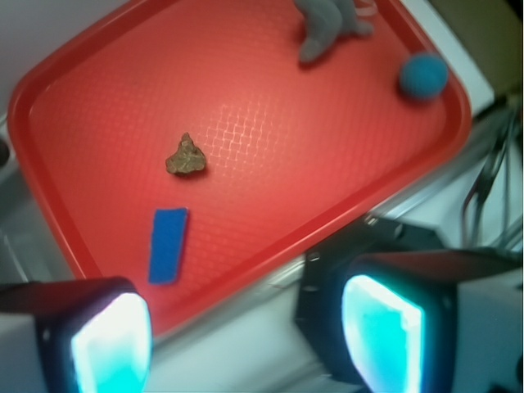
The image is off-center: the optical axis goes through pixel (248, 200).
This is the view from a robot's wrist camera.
Prompt: What is the 3D position of the teal crocheted ball relative to the camera, given as x, y, z in mm with axes x right, y down, z forward?
Response: [159, -114, 232]

Prompt: Tell me the x, y and z of the grey plush toy as seen from the camera, in mm, with x right, y down, z forward.
Response: [66, -154, 228]

Prompt: Provide the 3D position vector of the blue sponge in the camera's frame, axes x right, y down, z forward, in mm.
Response: [-75, 42, 252]

Prompt: Could you estimate the x, y, z coordinates of the brown rock relative to the camera? I'd like them in mm, and the axes are x right, y down, z forward.
Response: [-54, -37, 237]

